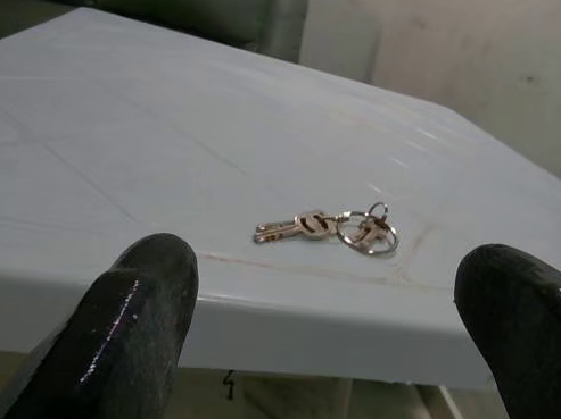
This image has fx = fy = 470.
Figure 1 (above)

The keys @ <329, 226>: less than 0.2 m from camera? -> no
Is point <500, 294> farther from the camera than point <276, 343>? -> no
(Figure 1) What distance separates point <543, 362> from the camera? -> 0.072 m
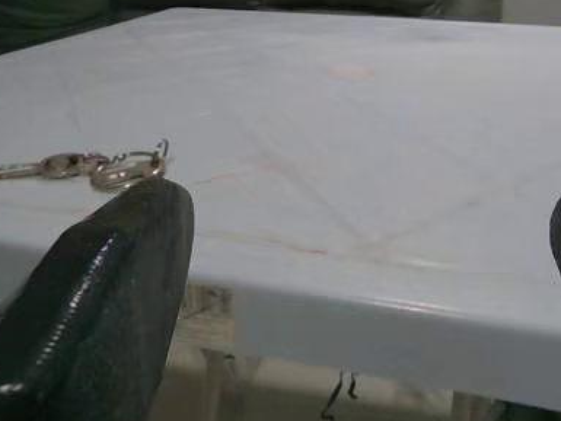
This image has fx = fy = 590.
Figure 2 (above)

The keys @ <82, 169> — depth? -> 0.355 m
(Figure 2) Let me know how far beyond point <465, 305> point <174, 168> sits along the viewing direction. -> 0.127 m
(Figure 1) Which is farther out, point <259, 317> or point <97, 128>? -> point <97, 128>
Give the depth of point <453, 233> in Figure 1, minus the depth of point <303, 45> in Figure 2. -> -0.355 m
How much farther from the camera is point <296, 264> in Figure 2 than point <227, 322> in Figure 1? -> 0.065 m
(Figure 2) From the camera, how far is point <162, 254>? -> 0.087 m
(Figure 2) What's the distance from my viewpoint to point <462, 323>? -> 0.233 m
